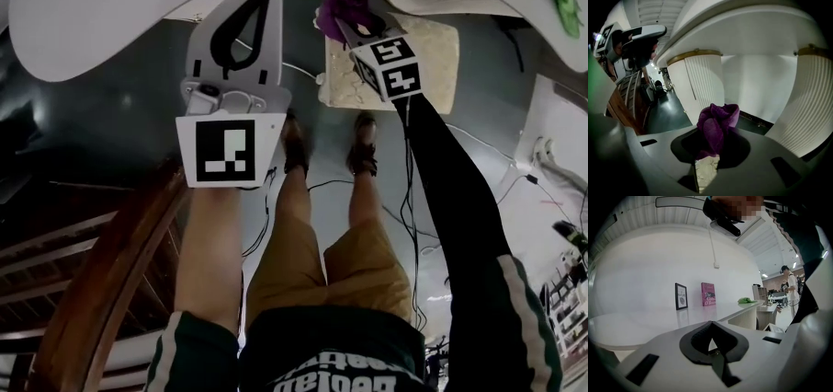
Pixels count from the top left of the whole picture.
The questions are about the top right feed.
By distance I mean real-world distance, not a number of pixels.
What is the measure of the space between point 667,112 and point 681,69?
125.2cm

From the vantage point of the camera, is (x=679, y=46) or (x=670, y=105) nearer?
(x=679, y=46)

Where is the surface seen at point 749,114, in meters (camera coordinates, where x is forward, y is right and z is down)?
(0.622, 0.483, 0.213)

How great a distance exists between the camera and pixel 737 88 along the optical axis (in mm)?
619

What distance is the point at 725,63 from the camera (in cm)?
58.5

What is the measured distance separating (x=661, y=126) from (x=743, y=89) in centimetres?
138.3

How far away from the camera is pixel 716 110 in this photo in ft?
0.324

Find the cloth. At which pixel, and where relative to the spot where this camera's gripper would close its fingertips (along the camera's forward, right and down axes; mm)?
(716, 125), offset (-21, 16, -9)

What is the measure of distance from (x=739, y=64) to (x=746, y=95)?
33.2 centimetres

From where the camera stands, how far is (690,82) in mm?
279

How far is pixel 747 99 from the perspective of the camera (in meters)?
0.578

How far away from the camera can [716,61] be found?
29.4cm

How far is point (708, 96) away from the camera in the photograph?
344 millimetres

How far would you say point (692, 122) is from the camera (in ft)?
1.806

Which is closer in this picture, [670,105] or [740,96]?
[740,96]

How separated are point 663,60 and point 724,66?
23.09 inches

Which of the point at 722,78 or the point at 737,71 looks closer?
the point at 722,78

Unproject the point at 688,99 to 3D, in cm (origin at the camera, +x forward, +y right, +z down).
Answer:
(34.4, -13.6, 1.7)
